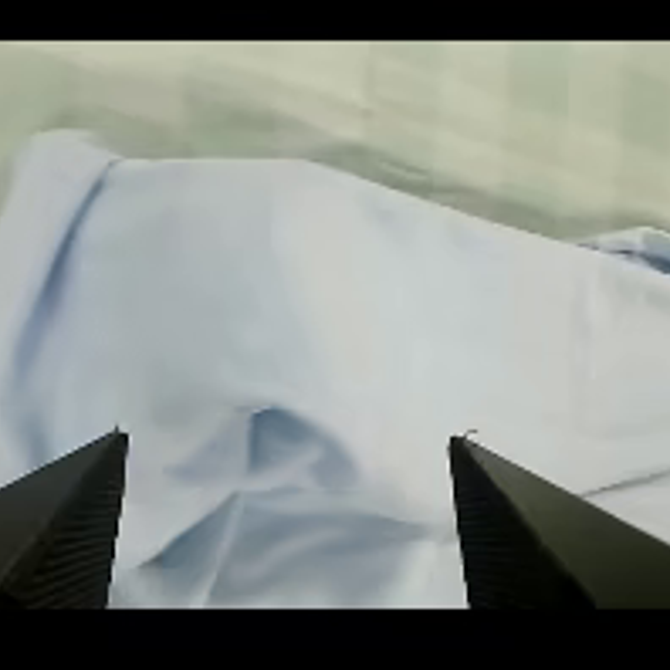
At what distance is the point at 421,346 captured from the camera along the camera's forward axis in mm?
356

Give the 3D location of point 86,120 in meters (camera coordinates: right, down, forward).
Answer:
(-0.086, -0.074, 0.276)

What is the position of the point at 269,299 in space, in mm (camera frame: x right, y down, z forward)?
(-26, -14, 317)

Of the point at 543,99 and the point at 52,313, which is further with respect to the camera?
the point at 543,99

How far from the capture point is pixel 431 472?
0.361 metres

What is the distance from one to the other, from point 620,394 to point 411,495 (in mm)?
139

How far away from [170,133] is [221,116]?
0.071ft

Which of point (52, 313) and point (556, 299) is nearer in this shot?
point (52, 313)

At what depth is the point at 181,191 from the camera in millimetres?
293

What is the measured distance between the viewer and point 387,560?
1.154 ft

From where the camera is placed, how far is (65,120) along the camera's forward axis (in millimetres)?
273

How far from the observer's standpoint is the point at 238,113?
306mm

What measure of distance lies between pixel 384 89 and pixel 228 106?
72 millimetres

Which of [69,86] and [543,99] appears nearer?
[69,86]

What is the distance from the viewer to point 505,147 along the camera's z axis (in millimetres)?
375

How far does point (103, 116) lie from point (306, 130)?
8.1cm

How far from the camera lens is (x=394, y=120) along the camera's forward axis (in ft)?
1.125

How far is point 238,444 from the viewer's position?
0.309 metres

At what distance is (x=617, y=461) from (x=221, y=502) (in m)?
0.222

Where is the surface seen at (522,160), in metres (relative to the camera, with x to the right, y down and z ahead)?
(0.087, -0.081, 0.381)

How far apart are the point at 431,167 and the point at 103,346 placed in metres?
0.161
